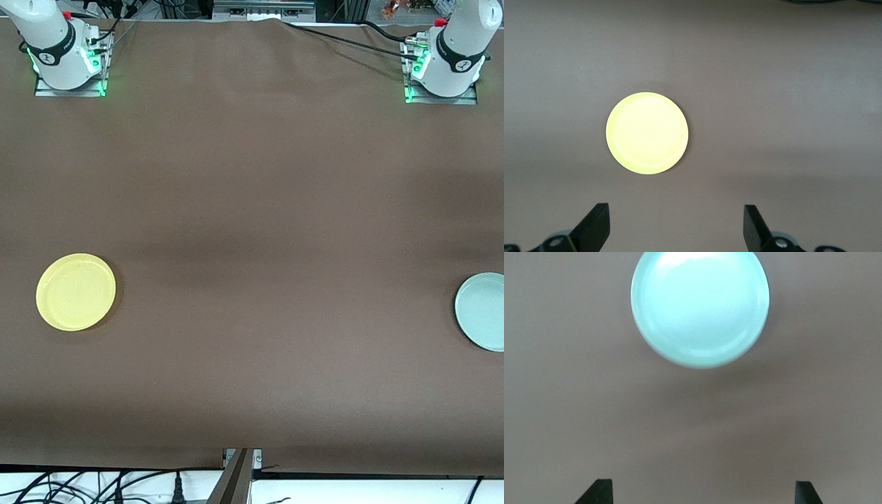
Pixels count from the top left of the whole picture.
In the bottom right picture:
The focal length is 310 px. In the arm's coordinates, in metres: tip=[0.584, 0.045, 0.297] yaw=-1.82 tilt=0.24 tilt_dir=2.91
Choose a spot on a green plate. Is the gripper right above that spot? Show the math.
Green plate: pixel (699, 296)
Going straight down, the gripper lands at: (715, 347)
Error right in the picture ≈ -0.020 m
Error up in the picture ≈ 0.073 m
Picture right, in the arm's axes = (cos(yaw), sin(yaw)) = (cos(-1.82), sin(-1.82)) = (-0.247, -0.969)
Picture up, in the arm's axes = (-sin(yaw), cos(yaw)) = (0.969, -0.247)
Move = error right × picture right + error up × picture up = -0.020 × (-0.247, -0.969) + 0.073 × (0.969, -0.247) = (0.076, 0.001) m
Target = tip + move = (0.584, 0.045) + (0.076, 0.001) = (0.660, 0.046) m
Length of the move = √(0.076² + 0.001²) = 0.076 m
Lined up (within 0.02 m)? 0.076 ≥ 0.02, so no
